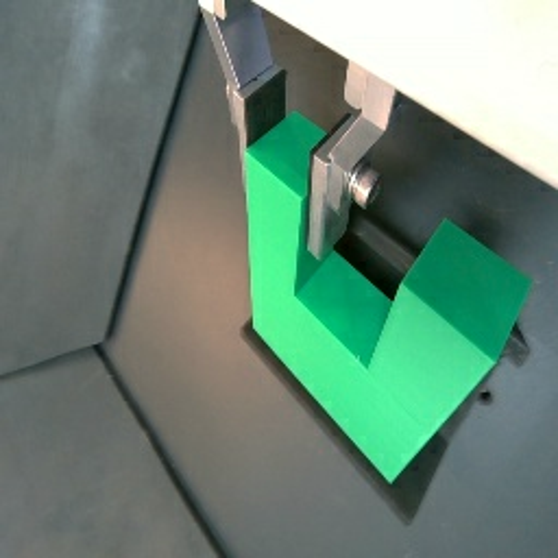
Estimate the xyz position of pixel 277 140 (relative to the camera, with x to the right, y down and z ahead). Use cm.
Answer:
(0.2, -4.2, 13.8)

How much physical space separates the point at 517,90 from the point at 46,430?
1.276ft

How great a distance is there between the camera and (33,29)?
25.1 cm

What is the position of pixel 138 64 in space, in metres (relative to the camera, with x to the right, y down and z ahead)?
(-0.106, -0.127, 0.267)

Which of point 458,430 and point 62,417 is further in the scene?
point 62,417

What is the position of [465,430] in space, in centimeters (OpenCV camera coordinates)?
(10.4, 6.2, 18.2)

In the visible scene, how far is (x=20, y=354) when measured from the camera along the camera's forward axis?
0.333 meters

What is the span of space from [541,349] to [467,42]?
0.500 feet

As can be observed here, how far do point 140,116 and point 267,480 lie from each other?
0.239 meters

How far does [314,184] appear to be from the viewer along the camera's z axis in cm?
11.7

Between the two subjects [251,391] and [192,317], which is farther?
[192,317]

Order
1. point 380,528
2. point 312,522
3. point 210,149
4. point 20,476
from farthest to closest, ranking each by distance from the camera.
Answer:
point 20,476
point 210,149
point 312,522
point 380,528

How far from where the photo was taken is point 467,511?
18.3 cm

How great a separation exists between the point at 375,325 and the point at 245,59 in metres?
0.097

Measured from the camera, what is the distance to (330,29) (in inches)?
3.16

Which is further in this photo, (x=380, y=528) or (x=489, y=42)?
(x=380, y=528)

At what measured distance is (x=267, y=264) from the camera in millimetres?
160

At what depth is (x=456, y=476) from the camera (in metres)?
0.185

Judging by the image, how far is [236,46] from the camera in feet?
0.396

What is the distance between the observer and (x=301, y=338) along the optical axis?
16.7 centimetres

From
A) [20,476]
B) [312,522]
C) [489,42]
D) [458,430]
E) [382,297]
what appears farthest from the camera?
[20,476]

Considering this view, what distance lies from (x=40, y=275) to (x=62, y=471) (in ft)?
0.443
